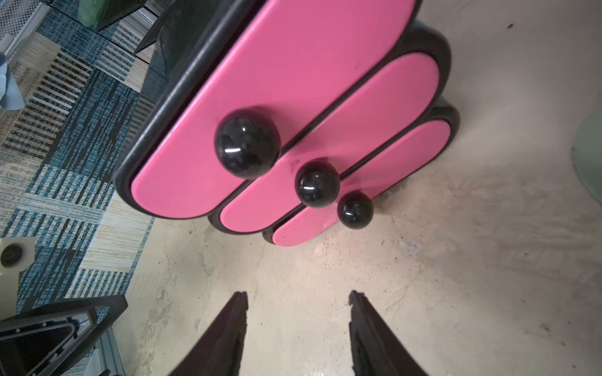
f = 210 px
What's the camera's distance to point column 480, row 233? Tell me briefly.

155 mm, roughly.

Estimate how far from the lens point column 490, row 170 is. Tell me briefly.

Somewhere near 162 mm.

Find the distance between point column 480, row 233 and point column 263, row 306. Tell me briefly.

About 232 mm.

